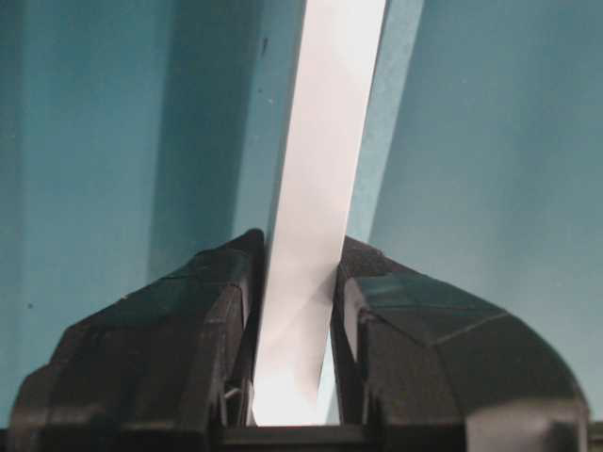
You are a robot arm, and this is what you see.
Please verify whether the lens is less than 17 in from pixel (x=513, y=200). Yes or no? yes
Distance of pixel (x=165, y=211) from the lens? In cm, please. Looks like 22.6 cm.
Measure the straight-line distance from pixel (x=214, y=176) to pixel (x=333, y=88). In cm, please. 11.3 cm or so.
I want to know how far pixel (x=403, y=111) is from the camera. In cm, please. Roughly 21.8 cm.
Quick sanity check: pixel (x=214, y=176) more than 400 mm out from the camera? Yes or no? no
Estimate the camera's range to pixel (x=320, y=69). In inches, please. Approximately 4.5 in.
